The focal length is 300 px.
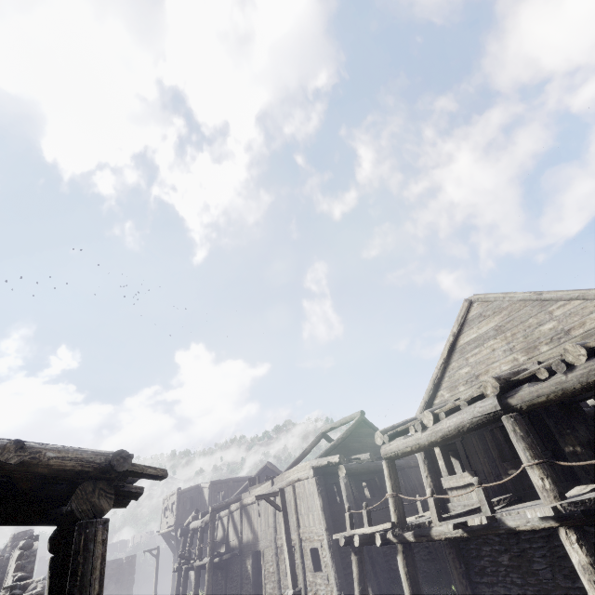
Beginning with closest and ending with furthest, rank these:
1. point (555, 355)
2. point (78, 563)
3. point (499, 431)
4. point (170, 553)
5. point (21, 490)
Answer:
point (78, 563) → point (21, 490) → point (555, 355) → point (499, 431) → point (170, 553)

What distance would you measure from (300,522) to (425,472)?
8.90 metres

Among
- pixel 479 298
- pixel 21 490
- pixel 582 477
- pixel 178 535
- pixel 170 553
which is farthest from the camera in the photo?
pixel 170 553

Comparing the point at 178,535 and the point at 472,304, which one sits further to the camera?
the point at 178,535

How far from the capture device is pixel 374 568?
14.2 m

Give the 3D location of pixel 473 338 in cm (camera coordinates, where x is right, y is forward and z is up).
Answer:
(635, 1072, -149)

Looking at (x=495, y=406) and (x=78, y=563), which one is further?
(x=495, y=406)

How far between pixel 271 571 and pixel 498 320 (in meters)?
18.0

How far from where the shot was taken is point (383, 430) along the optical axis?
1055 centimetres

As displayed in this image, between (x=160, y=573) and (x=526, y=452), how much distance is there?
88.8 metres

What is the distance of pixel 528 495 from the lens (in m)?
8.08

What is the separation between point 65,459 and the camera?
14.6 feet

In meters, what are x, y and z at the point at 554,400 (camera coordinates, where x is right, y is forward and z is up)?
(5.68, 6.57, -2.27)

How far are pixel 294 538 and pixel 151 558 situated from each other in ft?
224

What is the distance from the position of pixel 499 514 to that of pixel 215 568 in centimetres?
2285

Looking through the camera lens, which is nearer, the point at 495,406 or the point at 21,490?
the point at 21,490

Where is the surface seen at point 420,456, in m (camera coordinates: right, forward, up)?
(4.54, 10.97, -5.88)

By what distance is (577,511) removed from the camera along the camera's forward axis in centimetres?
554

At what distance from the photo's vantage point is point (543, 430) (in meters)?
8.16

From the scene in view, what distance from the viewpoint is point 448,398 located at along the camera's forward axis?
36.7 ft

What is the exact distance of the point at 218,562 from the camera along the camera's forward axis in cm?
2212

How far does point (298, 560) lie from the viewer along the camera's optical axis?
49.2 ft

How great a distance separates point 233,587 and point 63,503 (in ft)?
66.4
